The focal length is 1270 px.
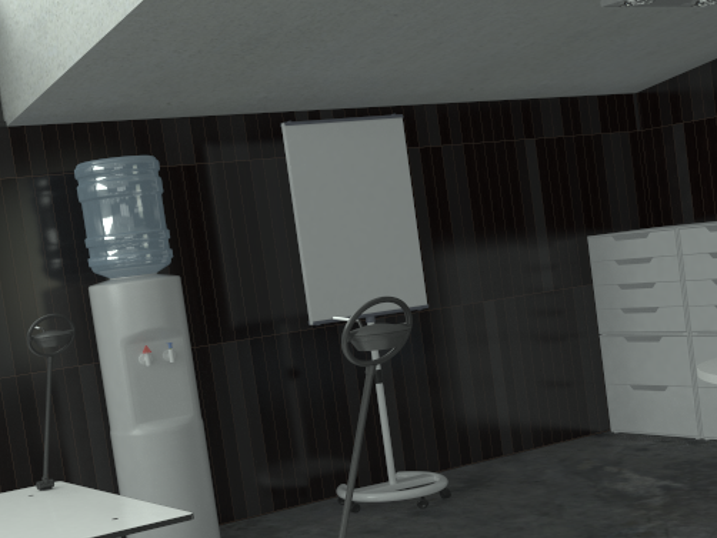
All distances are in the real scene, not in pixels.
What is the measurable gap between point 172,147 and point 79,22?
1274mm

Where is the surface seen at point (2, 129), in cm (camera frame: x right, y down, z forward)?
(-158, -62, 555)

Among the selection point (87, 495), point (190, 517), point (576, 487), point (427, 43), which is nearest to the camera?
point (190, 517)

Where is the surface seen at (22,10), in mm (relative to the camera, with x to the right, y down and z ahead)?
(-1405, -1082, 5260)

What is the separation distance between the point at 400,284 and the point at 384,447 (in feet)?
2.63

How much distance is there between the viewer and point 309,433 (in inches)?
252

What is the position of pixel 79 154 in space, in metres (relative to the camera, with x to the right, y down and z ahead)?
(-1.28, -0.53, 5.75)

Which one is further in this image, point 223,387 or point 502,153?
point 502,153

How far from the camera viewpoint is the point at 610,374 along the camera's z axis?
7.56 meters

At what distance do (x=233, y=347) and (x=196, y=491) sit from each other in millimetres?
916

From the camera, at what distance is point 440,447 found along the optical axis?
691cm

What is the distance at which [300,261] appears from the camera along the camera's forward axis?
6431mm

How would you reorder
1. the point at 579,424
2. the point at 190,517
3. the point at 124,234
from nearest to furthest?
the point at 190,517 < the point at 124,234 < the point at 579,424

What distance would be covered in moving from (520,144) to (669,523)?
2.73 m

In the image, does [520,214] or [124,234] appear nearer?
[124,234]

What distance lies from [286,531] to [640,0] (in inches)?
109

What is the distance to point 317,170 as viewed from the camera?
606 cm

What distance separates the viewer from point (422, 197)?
6919mm

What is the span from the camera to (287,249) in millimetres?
6387

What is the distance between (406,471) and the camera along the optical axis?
21.2 ft

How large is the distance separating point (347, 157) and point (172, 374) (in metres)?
1.42

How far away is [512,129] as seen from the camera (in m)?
7.33

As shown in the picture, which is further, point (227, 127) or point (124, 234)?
point (227, 127)
